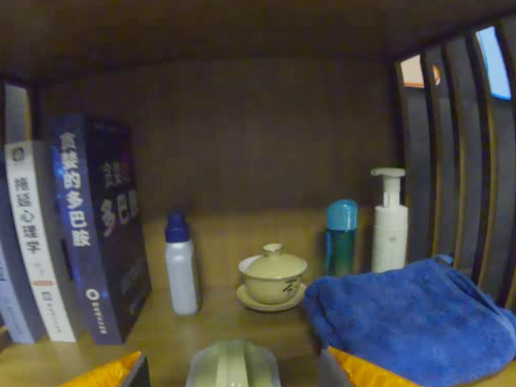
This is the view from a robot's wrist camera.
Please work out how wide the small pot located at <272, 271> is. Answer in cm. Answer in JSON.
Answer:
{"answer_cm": 7.5}
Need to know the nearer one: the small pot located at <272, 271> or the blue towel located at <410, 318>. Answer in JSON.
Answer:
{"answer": "blue towel"}
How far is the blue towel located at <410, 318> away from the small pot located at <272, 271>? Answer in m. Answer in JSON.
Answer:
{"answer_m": 0.161}
